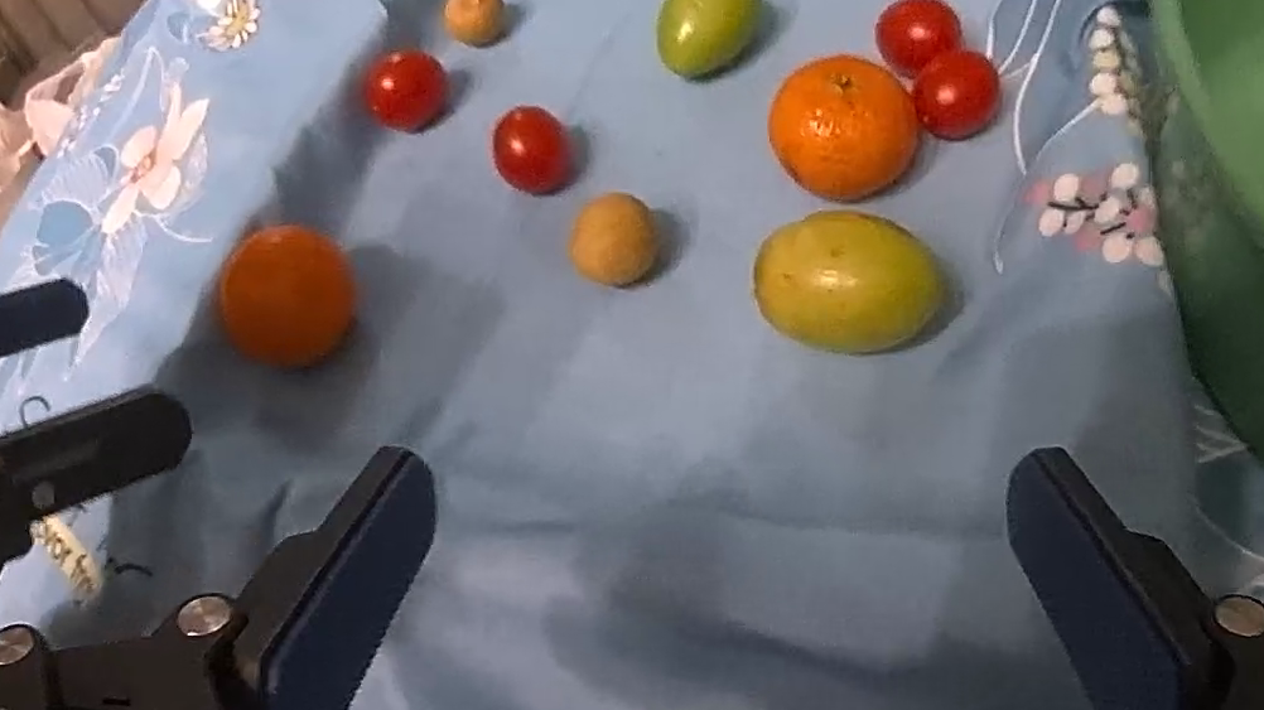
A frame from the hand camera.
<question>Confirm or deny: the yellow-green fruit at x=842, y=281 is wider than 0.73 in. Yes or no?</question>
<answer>yes</answer>
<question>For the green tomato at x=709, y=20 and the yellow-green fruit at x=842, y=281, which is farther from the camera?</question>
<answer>green tomato</answer>
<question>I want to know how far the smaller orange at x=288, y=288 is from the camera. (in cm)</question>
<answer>21.1</answer>
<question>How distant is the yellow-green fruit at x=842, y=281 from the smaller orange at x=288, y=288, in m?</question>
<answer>0.163</answer>
